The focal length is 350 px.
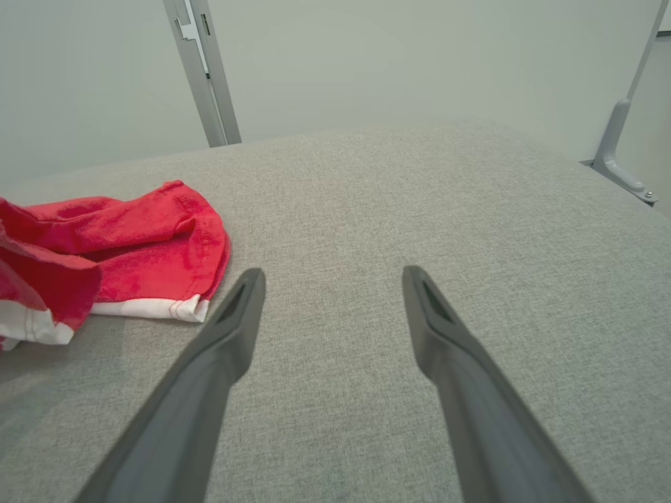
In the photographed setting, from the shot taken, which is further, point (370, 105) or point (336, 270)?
point (370, 105)

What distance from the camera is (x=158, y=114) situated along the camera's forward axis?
70.3cm

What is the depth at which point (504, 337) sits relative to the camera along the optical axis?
0.675 ft

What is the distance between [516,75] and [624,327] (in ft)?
2.559

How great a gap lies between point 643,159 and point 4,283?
4.741 feet

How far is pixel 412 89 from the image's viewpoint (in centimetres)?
77.8

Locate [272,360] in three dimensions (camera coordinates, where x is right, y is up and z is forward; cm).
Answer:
(-3.7, -6.3, 19.8)

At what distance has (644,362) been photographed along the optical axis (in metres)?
0.194

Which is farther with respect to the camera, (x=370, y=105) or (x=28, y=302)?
(x=370, y=105)

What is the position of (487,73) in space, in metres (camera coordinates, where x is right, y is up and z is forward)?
(0.344, 0.404, 0.784)

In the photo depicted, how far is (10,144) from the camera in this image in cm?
67.8

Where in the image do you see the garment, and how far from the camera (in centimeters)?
(139,237), 24.7 centimeters

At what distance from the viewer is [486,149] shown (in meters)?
0.393

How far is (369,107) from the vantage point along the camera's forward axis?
78.7cm

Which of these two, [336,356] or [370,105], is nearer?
[336,356]

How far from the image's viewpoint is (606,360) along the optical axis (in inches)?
7.68

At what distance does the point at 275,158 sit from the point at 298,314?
0.776 ft
